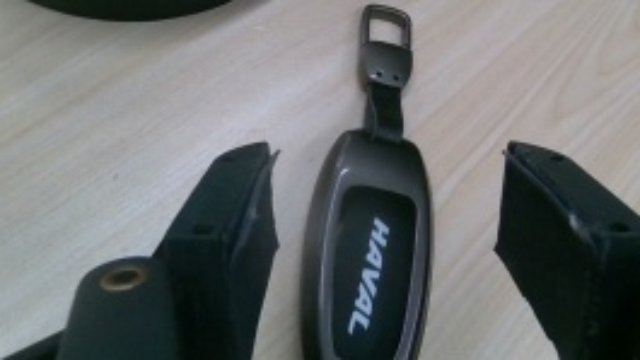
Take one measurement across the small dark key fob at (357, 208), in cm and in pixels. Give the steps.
True size ≈ 3.8 cm
Edges: (313, 205), (431, 213)
Size in the image = sqrt((431 - 313)^2 + (213 - 205)^2) = 118 px
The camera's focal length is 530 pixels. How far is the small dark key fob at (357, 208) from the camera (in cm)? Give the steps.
Depth = focal length * true size / size in the image = 530 * 3.8 / 118 = 17.1 cm
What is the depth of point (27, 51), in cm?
17.9
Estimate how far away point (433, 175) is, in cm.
19.8
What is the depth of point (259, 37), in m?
0.205
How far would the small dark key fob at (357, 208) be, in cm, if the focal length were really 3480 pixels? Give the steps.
Depth = focal length * true size / size in the image = 3480 * 3.8 / 118 = 112.1 cm
